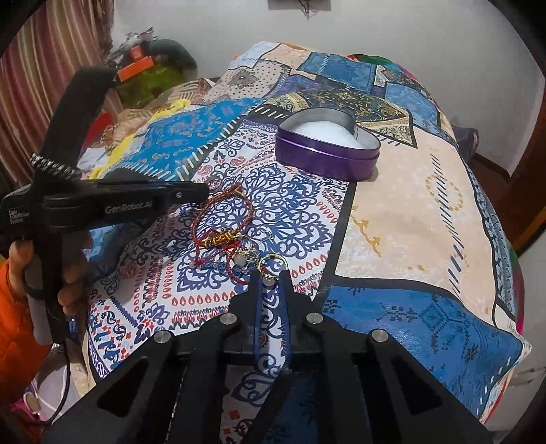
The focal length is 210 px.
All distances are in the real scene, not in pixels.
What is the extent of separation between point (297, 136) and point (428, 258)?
14.4cm

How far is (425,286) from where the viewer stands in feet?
0.309

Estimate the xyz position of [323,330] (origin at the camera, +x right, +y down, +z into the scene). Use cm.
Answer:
(2.2, 3.9, 7.0)

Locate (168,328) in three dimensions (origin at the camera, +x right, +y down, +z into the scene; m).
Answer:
(-0.053, 0.056, 0.098)

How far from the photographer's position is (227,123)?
0.277 metres

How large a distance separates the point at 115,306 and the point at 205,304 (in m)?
0.073

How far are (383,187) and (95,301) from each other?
0.884ft

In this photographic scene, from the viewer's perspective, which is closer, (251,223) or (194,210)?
(251,223)

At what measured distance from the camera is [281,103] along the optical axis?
0.906 ft

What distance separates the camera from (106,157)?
59.5 centimetres

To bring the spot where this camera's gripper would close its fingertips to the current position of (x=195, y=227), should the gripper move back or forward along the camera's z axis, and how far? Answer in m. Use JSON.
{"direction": "forward", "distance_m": 0.041}

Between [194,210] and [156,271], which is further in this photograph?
[194,210]

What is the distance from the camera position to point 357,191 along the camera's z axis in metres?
0.163

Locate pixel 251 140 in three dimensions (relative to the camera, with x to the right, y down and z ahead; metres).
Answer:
(-0.017, -0.107, 0.248)

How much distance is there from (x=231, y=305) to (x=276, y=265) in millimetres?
48

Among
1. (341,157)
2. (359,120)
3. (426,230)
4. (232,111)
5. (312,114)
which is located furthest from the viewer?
(232,111)

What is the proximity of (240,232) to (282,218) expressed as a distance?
3.3 centimetres

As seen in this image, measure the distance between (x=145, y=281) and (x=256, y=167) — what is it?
143mm

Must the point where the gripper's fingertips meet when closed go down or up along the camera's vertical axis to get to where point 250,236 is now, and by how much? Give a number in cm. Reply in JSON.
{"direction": "up", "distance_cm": 2.9}

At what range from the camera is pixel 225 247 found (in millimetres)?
147

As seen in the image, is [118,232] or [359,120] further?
[359,120]

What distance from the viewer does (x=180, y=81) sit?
1.393 meters

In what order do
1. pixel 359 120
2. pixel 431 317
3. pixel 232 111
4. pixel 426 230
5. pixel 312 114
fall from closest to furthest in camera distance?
1. pixel 431 317
2. pixel 426 230
3. pixel 312 114
4. pixel 359 120
5. pixel 232 111

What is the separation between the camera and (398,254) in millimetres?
119

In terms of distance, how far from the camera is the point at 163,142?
255mm

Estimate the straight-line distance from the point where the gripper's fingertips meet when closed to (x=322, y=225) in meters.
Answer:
0.055

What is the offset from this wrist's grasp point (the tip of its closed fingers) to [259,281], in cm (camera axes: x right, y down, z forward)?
(-0.4, -0.7, -2.1)
